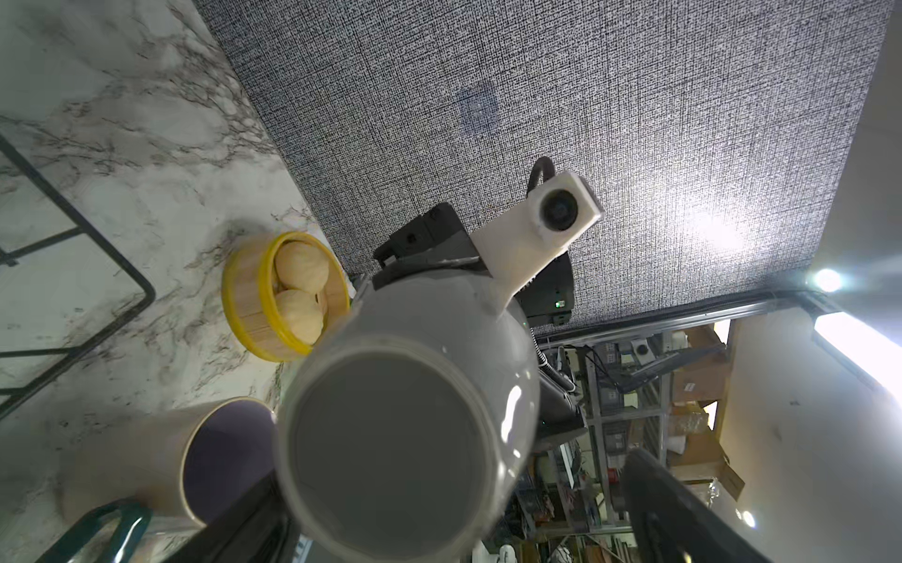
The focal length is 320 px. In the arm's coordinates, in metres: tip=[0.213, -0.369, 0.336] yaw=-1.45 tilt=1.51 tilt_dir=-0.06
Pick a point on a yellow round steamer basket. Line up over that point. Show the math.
Yellow round steamer basket: pixel (261, 331)
Spot straight below the gripper: left of the image
Error right in the image ≈ 0.088 m
Error up in the image ≈ 0.222 m
Image right, in the arm's axes = (cos(yaw), sin(yaw)) = (cos(-1.45), sin(-1.45)) = (0.121, -0.993)
Image up, in the arm's axes = (-sin(yaw), cos(yaw)) = (0.993, 0.121)
Move = error right × image right + error up × image up = 0.088 × (0.121, -0.993) + 0.222 × (0.993, 0.121) = (0.231, -0.061) m
New position = tip + move = (0.213, -0.369) + (0.231, -0.061) = (0.444, -0.430) m
Distance to move = √(0.231² + (-0.061)²) = 0.239 m
Lined up already (within 0.02 m)? 0.239 ≥ 0.02, so no
